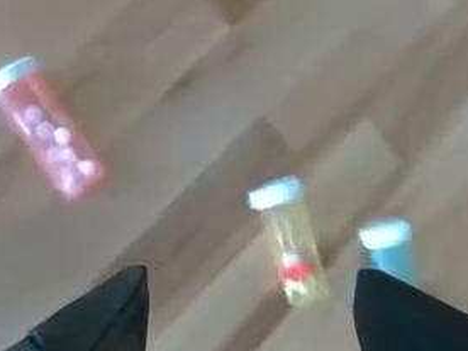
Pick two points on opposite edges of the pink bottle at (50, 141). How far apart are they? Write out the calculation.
Actual size ≈ 6.9 cm
Edge pixels: (1, 68), (84, 192)
Size in the image = √((84 − 1)² + (192 − 68)²) = 149 px
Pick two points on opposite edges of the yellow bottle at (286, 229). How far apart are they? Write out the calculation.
Actual size ≈ 7.2 cm
Edge pixels: (271, 181), (311, 303)
Size in the image = √((311 − 271)² + (303 − 181)²) = 128 px
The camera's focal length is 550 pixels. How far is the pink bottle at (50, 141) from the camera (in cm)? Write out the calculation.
Depth = focal length × actual size / size in the image = 550 × 6.9 / 149 = 25.5 cm
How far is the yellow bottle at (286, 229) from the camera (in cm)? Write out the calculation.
Depth = focal length × actual size / size in the image = 550 × 7.2 / 128 = 30.9 cm
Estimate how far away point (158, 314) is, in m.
0.278
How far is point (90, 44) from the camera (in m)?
0.269
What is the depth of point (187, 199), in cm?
28.4
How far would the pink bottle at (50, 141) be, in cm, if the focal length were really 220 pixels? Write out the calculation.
Depth = focal length × actual size / size in the image = 220 × 6.9 / 149 = 10.2 cm
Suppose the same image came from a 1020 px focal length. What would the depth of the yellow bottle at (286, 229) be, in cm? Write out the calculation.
Depth = focal length × actual size / size in the image = 1020 × 7.2 / 128 = 57.4 cm
